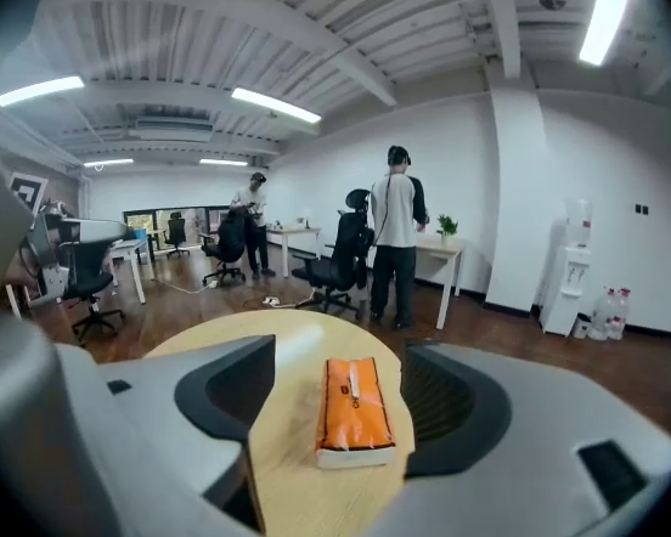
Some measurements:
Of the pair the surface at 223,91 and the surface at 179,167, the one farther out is the surface at 179,167.
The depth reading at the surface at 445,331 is 1.49 meters.
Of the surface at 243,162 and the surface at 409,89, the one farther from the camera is the surface at 243,162.
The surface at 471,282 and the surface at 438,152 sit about 1.67 meters from each other.
